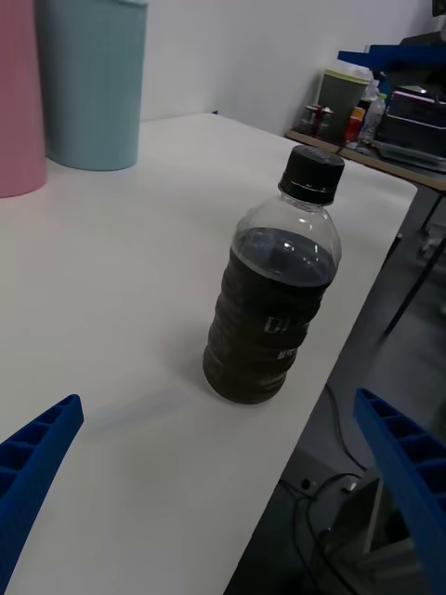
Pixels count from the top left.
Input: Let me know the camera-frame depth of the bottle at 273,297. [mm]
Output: 213mm.
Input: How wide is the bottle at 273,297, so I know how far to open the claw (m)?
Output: 0.061m.
